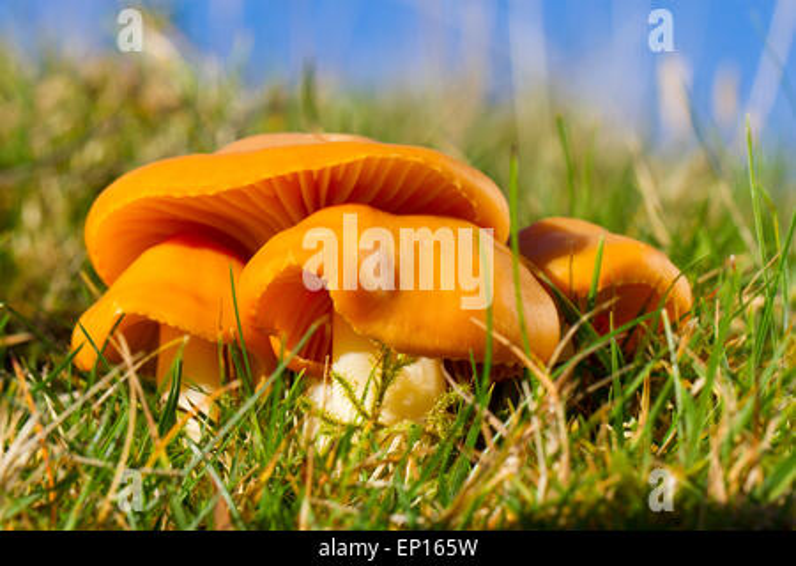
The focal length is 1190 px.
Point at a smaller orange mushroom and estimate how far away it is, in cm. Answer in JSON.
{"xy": [390, 305], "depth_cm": 16.1}
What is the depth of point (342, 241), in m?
0.163
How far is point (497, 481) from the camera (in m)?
0.152
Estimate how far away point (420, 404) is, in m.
0.177
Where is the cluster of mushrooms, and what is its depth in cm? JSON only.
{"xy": [259, 292], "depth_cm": 16.8}
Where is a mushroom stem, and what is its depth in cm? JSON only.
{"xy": [368, 382], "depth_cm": 17.2}
